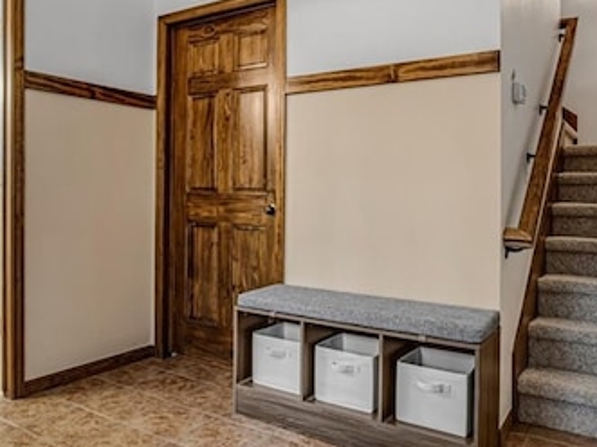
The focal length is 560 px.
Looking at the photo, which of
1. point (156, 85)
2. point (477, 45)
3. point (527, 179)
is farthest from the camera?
point (156, 85)

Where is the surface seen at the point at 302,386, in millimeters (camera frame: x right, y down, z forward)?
(8, 729, 2623)

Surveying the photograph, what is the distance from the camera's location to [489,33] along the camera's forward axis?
2512 millimetres

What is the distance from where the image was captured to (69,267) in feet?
10.5

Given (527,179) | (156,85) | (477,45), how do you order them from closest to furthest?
(477,45)
(527,179)
(156,85)

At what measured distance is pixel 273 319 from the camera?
283cm

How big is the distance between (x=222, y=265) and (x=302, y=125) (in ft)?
3.58

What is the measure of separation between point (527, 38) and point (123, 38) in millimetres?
2377

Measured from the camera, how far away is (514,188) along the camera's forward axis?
9.21 ft

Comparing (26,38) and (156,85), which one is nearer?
(26,38)

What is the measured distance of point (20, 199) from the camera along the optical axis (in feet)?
9.49

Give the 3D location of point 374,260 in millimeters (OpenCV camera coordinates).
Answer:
(367, 175, 2849)

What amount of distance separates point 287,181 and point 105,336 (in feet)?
4.83

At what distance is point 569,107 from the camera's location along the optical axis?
5266 mm

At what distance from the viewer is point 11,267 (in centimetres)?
289

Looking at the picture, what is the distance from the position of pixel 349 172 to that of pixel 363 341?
2.75 ft

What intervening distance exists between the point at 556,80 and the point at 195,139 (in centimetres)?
239

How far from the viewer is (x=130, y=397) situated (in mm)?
3008

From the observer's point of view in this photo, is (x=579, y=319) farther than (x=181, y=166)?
No

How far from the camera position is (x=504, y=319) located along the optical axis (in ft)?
8.50

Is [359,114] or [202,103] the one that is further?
[202,103]

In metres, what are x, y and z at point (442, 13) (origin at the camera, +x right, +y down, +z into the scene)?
(0.66, -0.98, 2.60)

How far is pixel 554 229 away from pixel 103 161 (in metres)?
2.82
